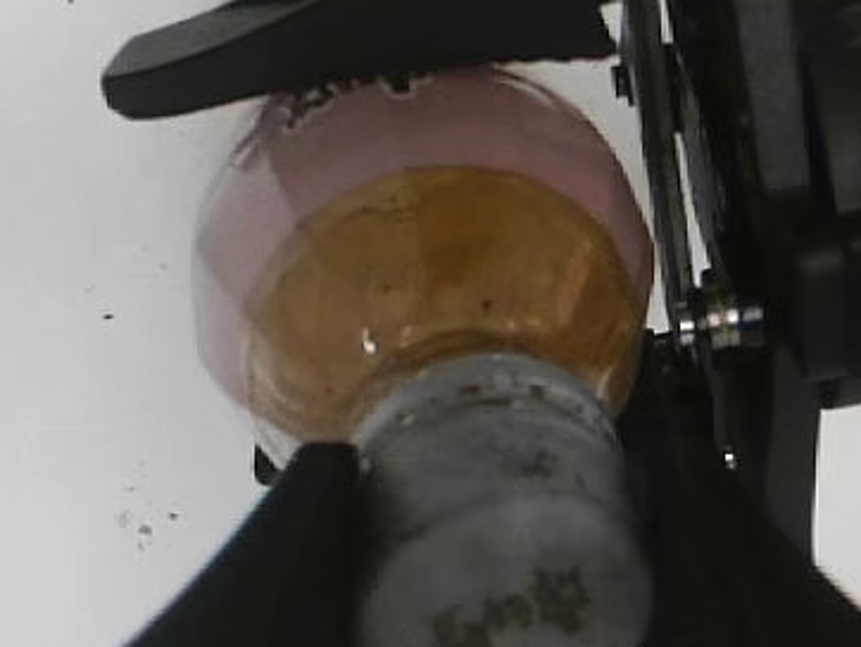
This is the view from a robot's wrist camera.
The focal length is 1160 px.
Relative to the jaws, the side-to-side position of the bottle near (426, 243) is 0.9 cm left.
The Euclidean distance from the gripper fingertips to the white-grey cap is 1.7 cm.
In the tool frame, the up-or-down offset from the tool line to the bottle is 2.4 cm up.
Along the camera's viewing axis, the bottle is 13.1 cm out.
